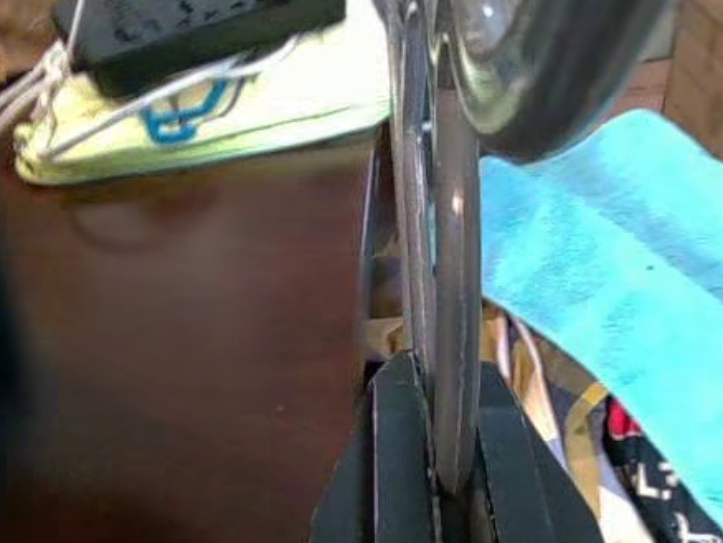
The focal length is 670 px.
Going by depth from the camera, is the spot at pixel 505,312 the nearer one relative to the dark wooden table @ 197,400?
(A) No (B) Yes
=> (A)
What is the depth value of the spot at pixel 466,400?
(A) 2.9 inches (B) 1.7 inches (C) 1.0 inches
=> (A)
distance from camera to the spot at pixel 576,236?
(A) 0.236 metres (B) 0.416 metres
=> (B)
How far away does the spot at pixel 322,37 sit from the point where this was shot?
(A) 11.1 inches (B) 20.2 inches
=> (B)
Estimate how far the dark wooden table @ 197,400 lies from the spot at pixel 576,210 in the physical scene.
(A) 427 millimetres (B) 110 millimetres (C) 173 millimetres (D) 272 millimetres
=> (D)
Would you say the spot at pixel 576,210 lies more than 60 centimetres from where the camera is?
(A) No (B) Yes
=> (A)
